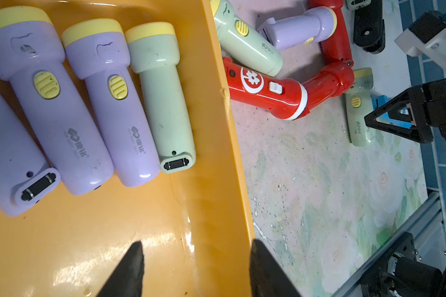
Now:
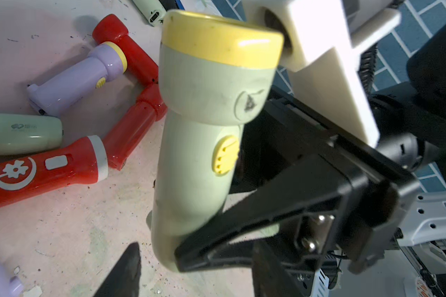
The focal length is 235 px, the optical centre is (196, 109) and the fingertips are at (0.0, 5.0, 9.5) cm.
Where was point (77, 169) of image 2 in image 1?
[284, 102]
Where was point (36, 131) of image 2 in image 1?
[271, 56]
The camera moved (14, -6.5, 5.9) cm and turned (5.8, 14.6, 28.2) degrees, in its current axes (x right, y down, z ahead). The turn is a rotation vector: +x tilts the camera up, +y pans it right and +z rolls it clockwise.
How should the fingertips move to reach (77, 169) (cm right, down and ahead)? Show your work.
Match in image 1: (284, 102)
Lens distortion: small
With the camera's turn undone = (284, 102) rotated by (-5.8, -14.6, -28.2) degrees = (215, 100)
Parallax in x = 215 - 77 = 138 px
Pixels from centre = 215 - 196 = 19 px
Depth = (focal length × move right - pixels from centre × move ahead) / parallax = (235 × 14 - 19 × 5.9) / 138 = (3290 - 112.1) / 138 = 3177.9 / 138 = 23.0 cm
Right of the camera ≈ -11.6 cm
Down from the camera ≈ 5.4 cm
From the fingertips = (right, down, depth) - fingertips = (-11.6, 5.4, 23.0) - (0.0, 5.0, 9.5) = (-11.6, 0.4, 13.5) cm
If I closed now, would that point be between the fingertips? no
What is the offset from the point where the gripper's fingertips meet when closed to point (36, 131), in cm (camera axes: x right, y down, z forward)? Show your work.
Match in image 1: (271, 56)
Lens distortion: small
With the camera's turn undone = (271, 56) rotated by (-5.8, -14.6, -28.2) degrees = (184, 68)
Parallax in x = 184 - 36 = 148 px
Pixels from centre = 184 - 196 = -12 px
Depth = (focal length × move right - pixels from centre × move ahead) / parallax = (235 × 14 - (-12) × 5.9) / 148 = (3290 - (-70.8)) / 148 = 3360.8 / 148 = 22.7 cm
Right of the camera ≈ -15.5 cm
Down from the camera ≈ 1.9 cm
From the fingertips = (right, down, depth) - fingertips = (-15.5, 1.9, 22.7) - (0.0, 5.0, 9.5) = (-15.5, -3.1, 13.2) cm
If I closed now, would that point be between the fingertips? no
